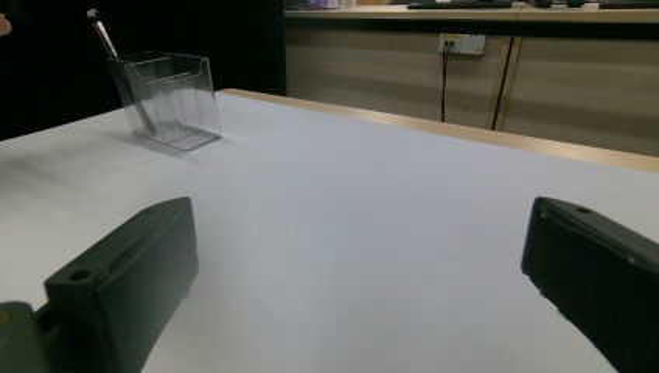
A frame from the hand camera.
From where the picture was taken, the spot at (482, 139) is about 460 mm away.
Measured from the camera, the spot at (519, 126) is 1393 mm away.
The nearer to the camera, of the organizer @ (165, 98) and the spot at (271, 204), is the spot at (271, 204).
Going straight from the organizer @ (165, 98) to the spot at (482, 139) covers 403 mm.
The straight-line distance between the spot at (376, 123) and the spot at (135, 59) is 331 mm.
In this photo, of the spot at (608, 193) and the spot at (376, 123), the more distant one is the spot at (376, 123).
